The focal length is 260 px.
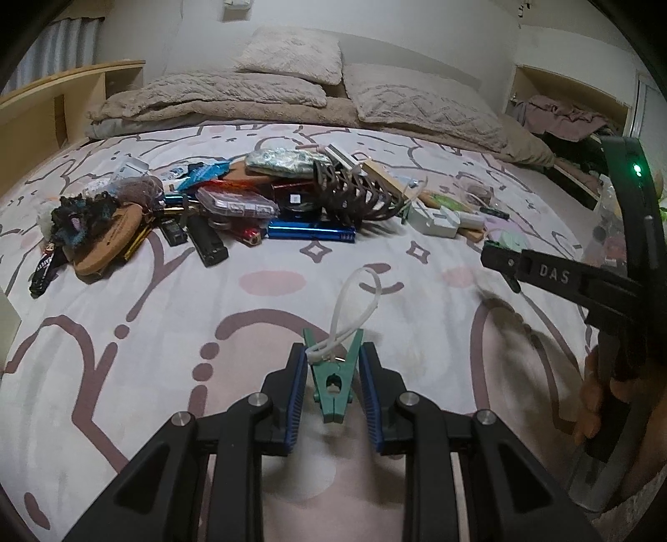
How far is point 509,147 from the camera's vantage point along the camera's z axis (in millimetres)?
766

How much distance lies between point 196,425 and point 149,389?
0.253ft

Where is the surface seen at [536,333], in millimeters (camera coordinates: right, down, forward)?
(191, 44, 180)

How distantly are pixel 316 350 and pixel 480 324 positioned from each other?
0.465 ft

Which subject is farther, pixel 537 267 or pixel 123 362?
pixel 123 362

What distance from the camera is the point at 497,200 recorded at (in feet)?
1.407

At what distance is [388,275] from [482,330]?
0.091m

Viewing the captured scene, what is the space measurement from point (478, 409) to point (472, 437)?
0.287 ft

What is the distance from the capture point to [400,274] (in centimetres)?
21.1

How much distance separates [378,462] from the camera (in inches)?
4.14

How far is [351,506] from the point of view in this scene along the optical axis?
0.087 m

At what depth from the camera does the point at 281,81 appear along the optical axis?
62.3 cm

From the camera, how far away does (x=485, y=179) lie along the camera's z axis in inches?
20.29

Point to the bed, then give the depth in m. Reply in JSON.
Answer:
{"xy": [167, 300], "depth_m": 0.162}

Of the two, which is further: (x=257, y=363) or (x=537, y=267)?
(x=257, y=363)

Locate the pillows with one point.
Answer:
(292, 54)

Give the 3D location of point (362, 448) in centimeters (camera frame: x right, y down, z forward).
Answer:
(1.6, 8.2, 11.1)

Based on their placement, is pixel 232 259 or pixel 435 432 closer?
pixel 435 432

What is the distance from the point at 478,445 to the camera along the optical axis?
0.055 metres
